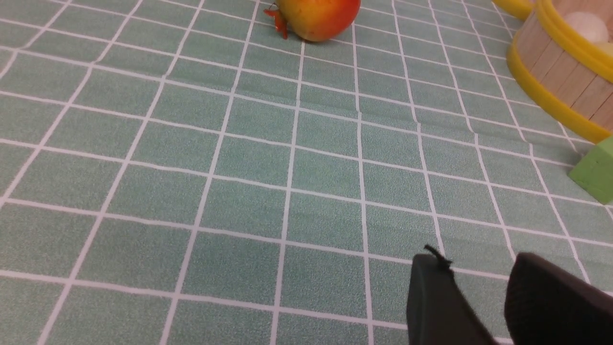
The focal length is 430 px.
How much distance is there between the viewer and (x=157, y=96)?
30.2 cm

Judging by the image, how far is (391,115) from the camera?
350 mm

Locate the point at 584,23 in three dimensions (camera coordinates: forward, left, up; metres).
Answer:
(0.408, -0.259, 0.146)

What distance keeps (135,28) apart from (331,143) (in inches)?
7.38

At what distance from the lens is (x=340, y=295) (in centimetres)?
23.1

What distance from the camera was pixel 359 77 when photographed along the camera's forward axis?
0.376m

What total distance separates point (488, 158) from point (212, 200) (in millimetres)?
217

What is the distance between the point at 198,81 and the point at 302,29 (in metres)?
0.105

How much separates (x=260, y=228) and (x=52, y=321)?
0.108m

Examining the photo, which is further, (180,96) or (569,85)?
(569,85)

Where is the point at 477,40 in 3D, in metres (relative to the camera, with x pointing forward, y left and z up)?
(0.478, -0.185, 0.151)

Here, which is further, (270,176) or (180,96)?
(180,96)

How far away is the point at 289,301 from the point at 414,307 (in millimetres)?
124

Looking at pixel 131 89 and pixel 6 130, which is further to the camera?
pixel 131 89

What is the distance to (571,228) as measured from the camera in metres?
0.307

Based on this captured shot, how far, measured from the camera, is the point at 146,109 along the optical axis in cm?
29.1

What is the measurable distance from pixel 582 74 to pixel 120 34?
1.258 ft

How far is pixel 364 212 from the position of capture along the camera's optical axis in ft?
0.898

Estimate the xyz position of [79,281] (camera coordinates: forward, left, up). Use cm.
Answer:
(20.6, 10.8, -4.9)

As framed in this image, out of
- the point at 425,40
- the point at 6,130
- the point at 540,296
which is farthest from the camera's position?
the point at 425,40

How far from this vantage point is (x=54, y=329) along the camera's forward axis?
19.0 cm

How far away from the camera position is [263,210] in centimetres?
25.7

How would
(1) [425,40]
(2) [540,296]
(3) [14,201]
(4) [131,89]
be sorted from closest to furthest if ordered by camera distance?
(2) [540,296], (3) [14,201], (4) [131,89], (1) [425,40]
